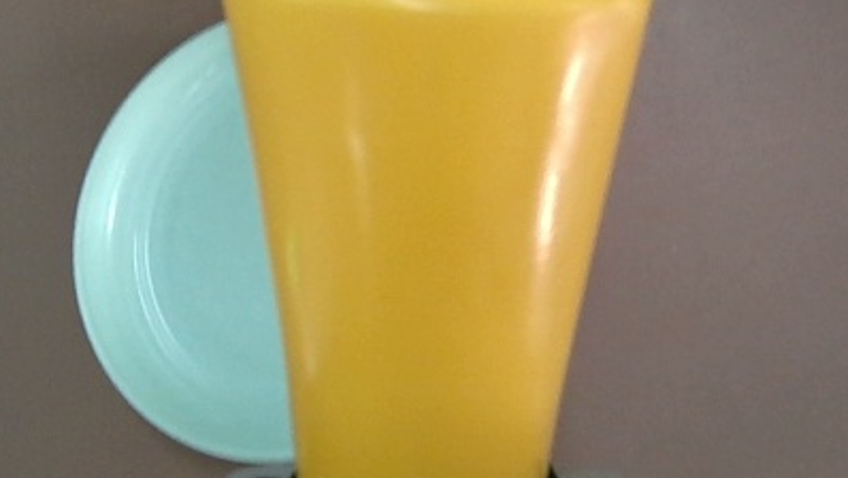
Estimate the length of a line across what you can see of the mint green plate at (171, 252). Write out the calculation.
Real size ≈ 16.9 cm
Edge pixels: (141, 81), (201, 451)
Size in pixels = √((201 - 141)² + (451 - 81)²) = 375 px
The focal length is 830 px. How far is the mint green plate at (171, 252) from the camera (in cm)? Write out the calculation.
Distance from the camera = focal length × real size / size in pixels = 830 × 16.9 / 375 = 37.4 cm
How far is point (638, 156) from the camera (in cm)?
36.1
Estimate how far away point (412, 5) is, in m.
0.071
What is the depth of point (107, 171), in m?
0.382
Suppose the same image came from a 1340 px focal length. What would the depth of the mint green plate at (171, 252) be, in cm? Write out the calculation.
Distance from the camera = focal length × real size / size in pixels = 1340 × 16.9 / 375 = 60.4 cm
